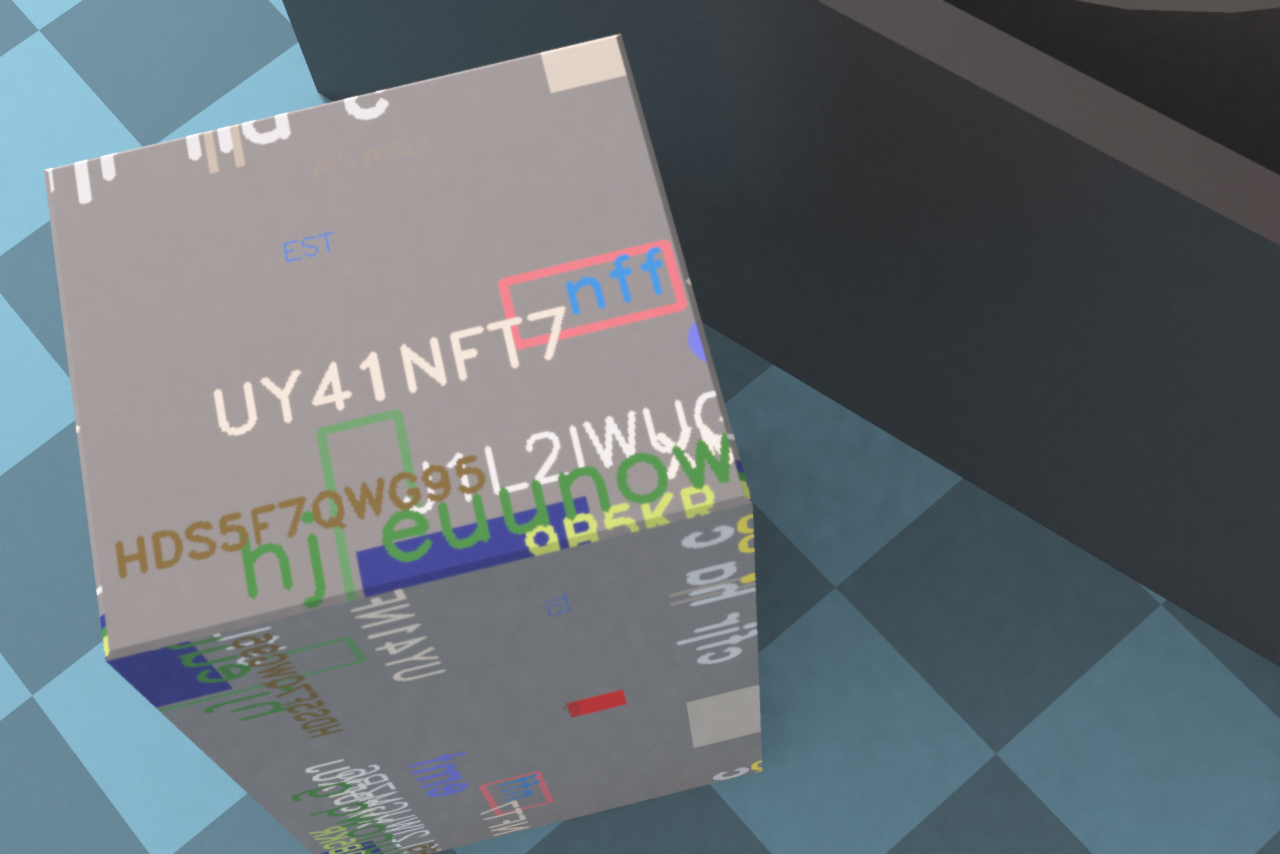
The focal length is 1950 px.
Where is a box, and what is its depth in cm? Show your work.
Position in the image: (414, 457)
Edges: (91, 546), (722, 397)
Apparent span = √((722 − 91)² + (546 − 397)²) = 648 px
Physical span ≈ 7.5 cm
Depth = focal length × physical span / apparent span = 1950 × 7.5 / 648 = 22.6 cm
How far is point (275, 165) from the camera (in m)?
0.244
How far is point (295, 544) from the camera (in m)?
0.223
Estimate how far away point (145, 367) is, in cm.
23.4
